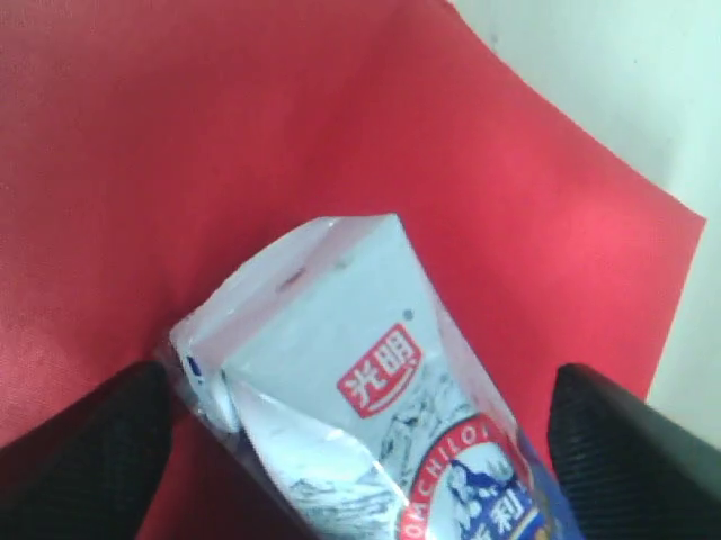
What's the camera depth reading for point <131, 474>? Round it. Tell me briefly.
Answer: Point <131, 474> has a depth from the camera of 10 cm.
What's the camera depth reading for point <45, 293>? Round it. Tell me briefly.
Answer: Point <45, 293> has a depth from the camera of 11 cm.
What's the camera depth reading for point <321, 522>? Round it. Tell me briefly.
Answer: Point <321, 522> has a depth from the camera of 11 cm.
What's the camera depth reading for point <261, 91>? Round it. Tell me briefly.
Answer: Point <261, 91> has a depth from the camera of 14 cm.
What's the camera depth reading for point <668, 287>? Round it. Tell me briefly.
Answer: Point <668, 287> has a depth from the camera of 22 cm.
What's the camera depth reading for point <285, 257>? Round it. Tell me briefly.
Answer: Point <285, 257> has a depth from the camera of 11 cm.
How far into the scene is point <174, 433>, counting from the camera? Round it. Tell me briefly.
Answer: In camera coordinates, point <174, 433> has a depth of 13 cm.
